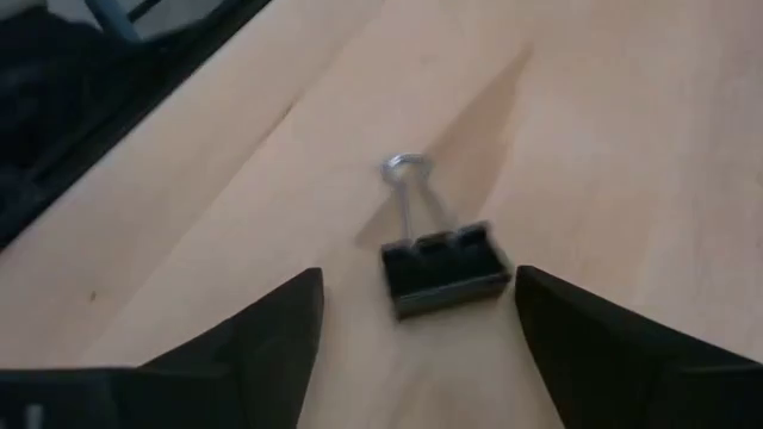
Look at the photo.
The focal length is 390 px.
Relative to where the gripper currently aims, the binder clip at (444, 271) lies 0.004 m to the right and 0.006 m up.
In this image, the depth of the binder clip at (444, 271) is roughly 0.103 m.
